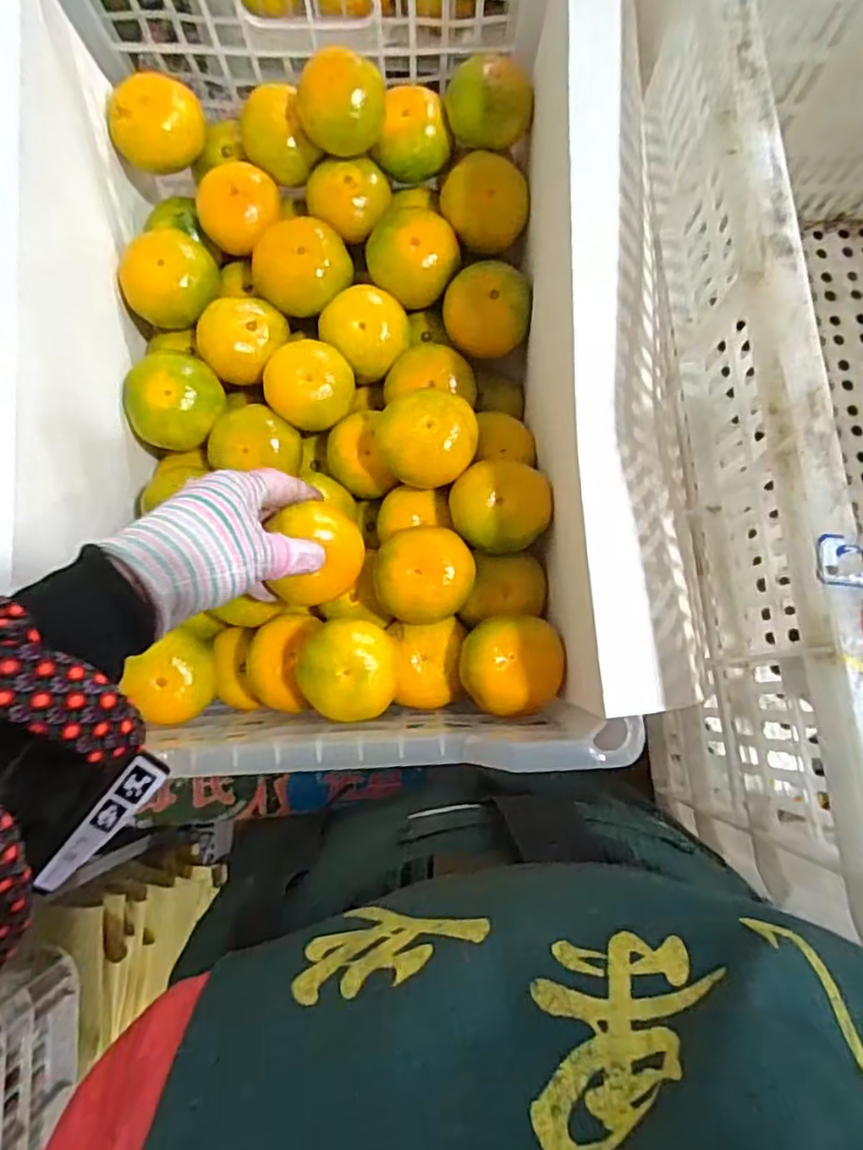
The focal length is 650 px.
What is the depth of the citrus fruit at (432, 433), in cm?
45.2
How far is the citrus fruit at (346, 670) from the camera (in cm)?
42.0
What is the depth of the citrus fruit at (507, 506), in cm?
44.9
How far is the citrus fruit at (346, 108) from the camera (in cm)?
47.3
